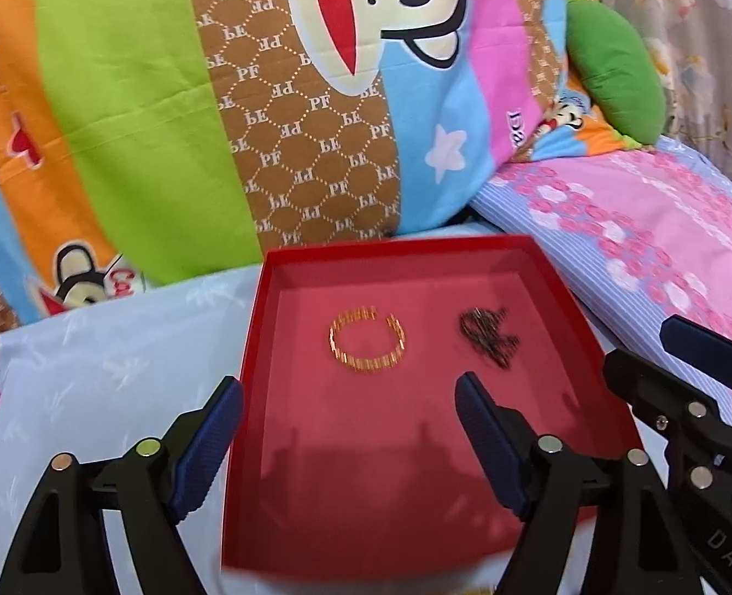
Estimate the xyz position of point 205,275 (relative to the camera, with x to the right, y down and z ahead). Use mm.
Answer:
(-156, -20, 301)

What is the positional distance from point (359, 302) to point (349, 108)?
0.172 meters

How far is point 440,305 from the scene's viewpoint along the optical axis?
0.292 m

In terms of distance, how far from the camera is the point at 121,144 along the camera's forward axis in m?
0.201

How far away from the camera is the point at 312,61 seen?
222 millimetres

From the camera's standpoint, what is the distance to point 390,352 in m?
0.260

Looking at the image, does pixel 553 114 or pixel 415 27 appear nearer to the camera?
pixel 415 27

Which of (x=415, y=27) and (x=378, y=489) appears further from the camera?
(x=415, y=27)

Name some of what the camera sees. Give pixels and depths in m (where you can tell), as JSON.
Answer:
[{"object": "shallow red cardboard box", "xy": [402, 478], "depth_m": 0.192}, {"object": "red tray", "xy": [402, 533], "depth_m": 0.166}, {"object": "pale blue cloth", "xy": [117, 369], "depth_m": 0.250}, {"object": "dark beaded chain", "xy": [487, 333]}, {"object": "gold open bangle", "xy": [366, 342]}]

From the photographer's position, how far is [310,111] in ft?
0.803

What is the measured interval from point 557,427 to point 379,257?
20.3cm

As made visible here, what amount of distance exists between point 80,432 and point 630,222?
2.048 ft

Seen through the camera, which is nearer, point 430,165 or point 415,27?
point 415,27

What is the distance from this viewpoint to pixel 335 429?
21.8 centimetres

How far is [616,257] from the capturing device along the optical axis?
273 mm

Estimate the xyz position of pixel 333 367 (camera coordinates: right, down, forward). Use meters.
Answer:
(-0.025, 0.053, 0.253)

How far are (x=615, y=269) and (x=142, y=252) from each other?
1.505 ft

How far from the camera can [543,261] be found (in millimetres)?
267
